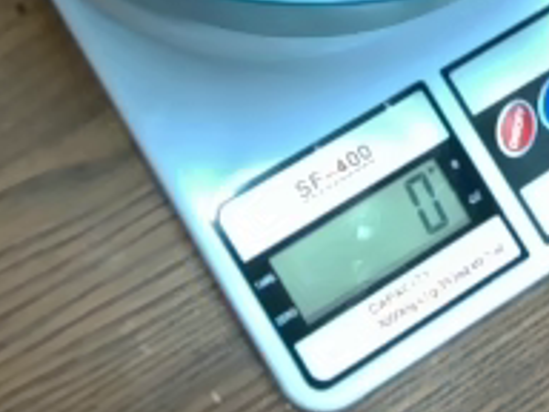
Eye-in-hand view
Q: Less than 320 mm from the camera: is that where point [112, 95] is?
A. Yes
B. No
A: A
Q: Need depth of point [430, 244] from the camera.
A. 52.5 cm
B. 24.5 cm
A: B
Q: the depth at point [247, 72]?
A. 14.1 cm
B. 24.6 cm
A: B
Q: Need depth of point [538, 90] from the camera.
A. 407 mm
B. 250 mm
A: B
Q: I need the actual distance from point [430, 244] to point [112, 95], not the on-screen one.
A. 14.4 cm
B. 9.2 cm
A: B
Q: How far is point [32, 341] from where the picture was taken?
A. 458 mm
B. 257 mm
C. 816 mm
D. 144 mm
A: B
